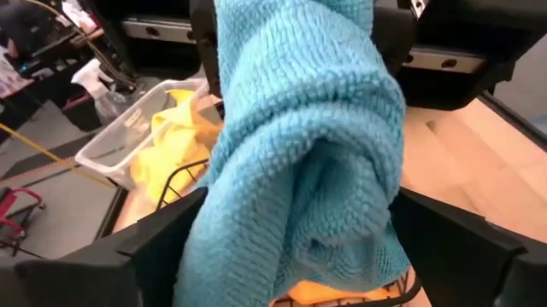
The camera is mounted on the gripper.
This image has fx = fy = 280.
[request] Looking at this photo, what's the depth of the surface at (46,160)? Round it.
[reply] 362 cm.
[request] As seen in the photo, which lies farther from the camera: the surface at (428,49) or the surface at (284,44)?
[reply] The surface at (428,49).
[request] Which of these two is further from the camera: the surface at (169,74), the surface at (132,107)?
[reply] The surface at (132,107).
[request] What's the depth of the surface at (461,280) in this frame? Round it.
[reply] 7 cm.
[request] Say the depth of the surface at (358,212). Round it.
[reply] 7 cm.
